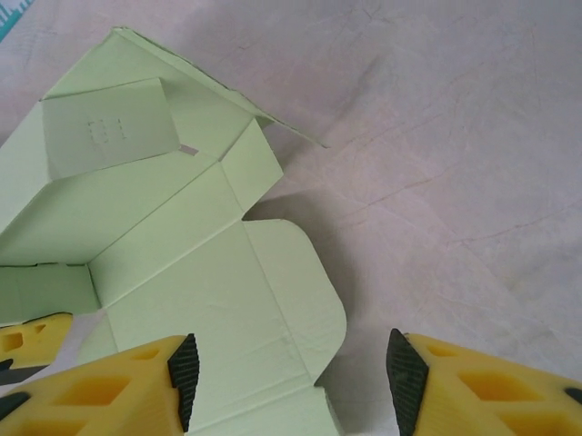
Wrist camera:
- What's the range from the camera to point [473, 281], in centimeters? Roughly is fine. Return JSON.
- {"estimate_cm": 16}
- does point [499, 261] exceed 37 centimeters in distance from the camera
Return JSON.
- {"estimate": false}
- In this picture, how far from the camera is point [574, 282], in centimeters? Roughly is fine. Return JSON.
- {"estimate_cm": 14}
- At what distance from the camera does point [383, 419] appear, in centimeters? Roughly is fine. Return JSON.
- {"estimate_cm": 18}
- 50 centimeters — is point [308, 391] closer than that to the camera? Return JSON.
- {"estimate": true}
